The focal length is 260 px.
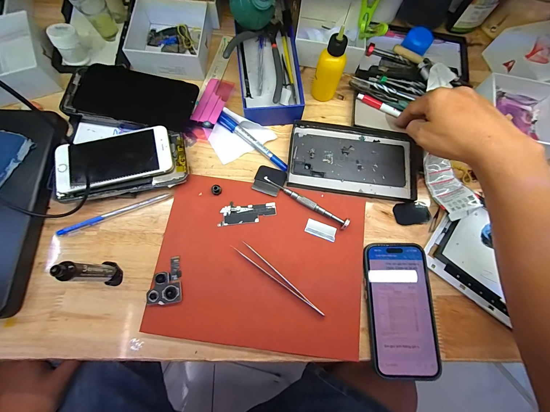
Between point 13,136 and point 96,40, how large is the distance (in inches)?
7.74

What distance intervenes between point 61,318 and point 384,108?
1.623 ft

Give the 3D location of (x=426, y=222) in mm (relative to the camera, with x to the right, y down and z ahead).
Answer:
(204, 22, 345)

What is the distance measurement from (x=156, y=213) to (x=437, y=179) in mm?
387

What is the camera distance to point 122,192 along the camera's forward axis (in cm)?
32.1

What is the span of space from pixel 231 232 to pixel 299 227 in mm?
87

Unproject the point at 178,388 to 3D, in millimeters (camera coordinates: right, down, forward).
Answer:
(-308, 587, 823)

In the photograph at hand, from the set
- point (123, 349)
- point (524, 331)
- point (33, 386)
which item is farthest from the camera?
point (33, 386)

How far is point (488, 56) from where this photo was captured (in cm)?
41.1

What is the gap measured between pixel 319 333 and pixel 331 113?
301 millimetres

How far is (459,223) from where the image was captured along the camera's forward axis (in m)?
0.33

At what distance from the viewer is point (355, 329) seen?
0.984ft

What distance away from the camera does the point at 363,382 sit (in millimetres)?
473

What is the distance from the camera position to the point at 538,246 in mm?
216

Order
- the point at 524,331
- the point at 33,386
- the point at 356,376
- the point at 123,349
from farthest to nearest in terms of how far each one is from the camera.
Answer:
1. the point at 356,376
2. the point at 33,386
3. the point at 123,349
4. the point at 524,331

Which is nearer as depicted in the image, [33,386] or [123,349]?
[123,349]

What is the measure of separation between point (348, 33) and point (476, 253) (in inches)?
14.94

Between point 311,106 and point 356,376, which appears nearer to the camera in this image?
point 311,106

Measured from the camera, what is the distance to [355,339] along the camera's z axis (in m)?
0.30

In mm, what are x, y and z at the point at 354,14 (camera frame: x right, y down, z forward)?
(126, -302, 405)

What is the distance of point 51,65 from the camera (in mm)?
362

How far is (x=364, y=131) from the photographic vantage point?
0.38 m

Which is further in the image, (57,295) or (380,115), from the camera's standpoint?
(380,115)
